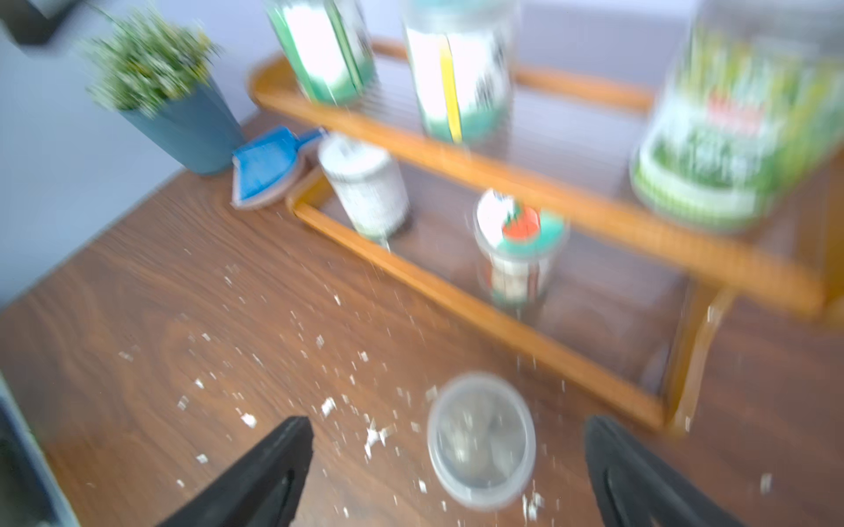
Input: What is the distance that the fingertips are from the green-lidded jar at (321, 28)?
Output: Estimated at 29.8 centimeters.
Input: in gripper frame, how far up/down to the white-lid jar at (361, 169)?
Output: Move 3.2 centimeters up.
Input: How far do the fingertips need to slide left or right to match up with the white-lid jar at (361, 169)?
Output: I'd say 7.2 centimeters to the left.
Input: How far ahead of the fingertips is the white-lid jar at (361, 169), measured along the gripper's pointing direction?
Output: Close to 25.6 centimeters.
